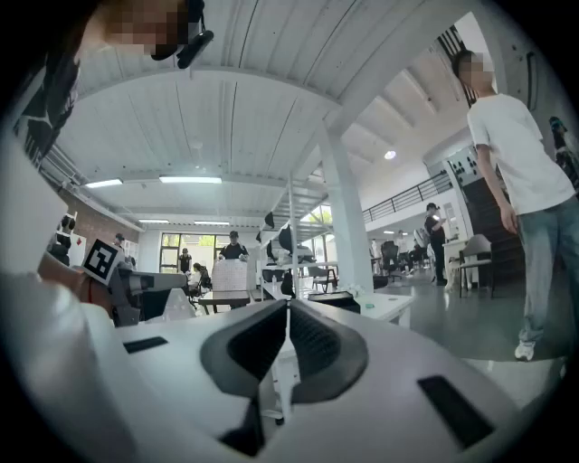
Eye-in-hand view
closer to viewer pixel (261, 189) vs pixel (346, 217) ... pixel (346, 217)
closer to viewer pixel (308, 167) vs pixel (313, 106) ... pixel (313, 106)
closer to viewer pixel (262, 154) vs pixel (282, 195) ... pixel (282, 195)
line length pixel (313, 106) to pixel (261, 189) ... 7.7 feet
